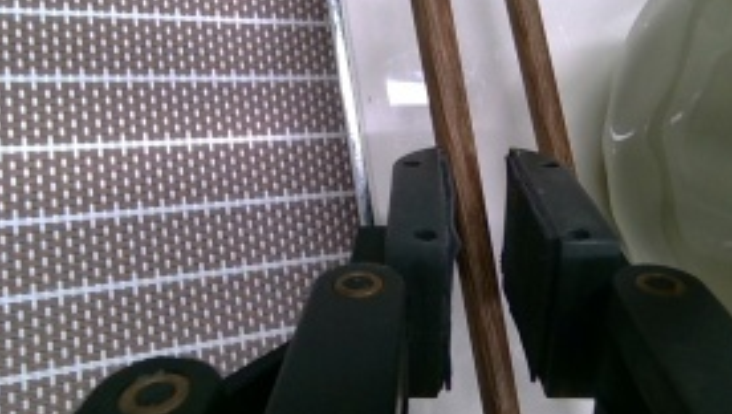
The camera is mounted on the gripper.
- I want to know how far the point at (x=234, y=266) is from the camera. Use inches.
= 4.4
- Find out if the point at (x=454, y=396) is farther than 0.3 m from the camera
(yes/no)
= no
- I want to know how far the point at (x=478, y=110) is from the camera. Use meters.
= 0.130
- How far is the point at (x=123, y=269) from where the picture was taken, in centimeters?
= 10.6
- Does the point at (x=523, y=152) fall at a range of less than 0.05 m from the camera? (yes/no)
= no
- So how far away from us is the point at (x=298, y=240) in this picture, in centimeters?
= 11.6
